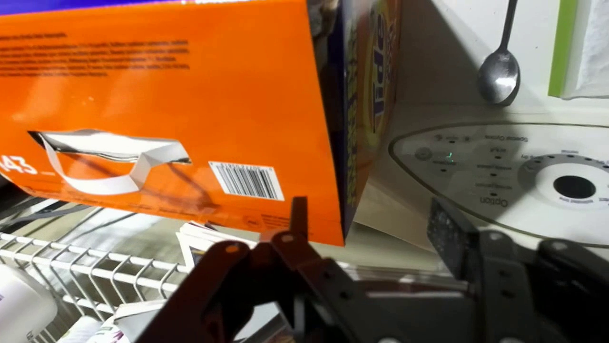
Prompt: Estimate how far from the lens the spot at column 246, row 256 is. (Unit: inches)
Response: Somewhere near 4.5 in.

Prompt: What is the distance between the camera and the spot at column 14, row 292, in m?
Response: 0.307 m.

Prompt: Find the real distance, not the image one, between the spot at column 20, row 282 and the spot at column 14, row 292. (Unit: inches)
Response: Around 0.4 in, point to point.

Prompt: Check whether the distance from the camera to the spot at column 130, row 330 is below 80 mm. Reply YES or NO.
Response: NO.

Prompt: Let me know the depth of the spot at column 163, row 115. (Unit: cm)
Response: The camera is 17.2 cm from the spot at column 163, row 115.

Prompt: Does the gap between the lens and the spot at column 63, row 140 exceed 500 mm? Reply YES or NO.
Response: NO.

